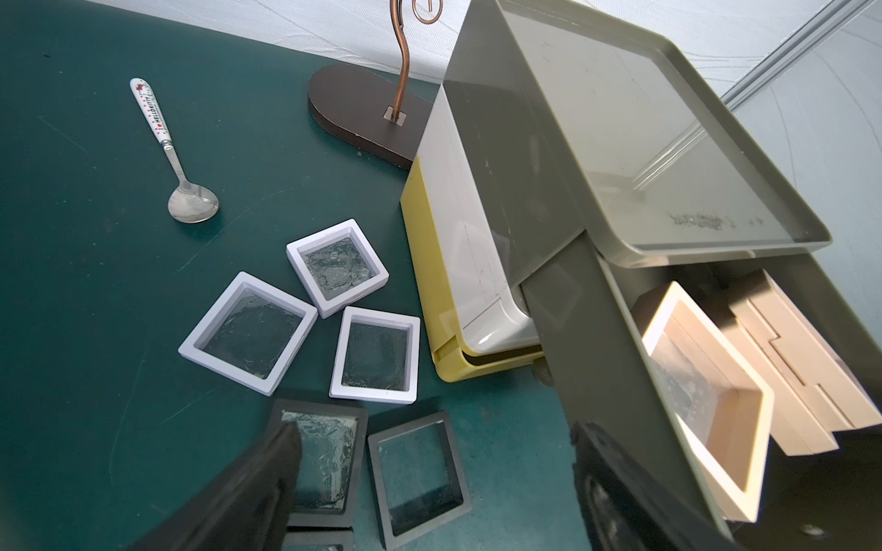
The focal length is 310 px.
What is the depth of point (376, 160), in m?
0.37
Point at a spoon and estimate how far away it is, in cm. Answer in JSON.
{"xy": [194, 203], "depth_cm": 26.5}
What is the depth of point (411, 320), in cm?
28.4
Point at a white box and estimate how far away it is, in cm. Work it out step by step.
Pixel: (246, 283)
Endpoints: (208, 311), (295, 354)
Apparent size = sqrt((295 - 208)^2 + (354 - 311)^2) = 97 px
True size: about 7.1 cm
Distance from the camera = focal length * true size / apparent size = 310 * 7.1 / 97 = 22.7 cm
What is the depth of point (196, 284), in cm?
25.0
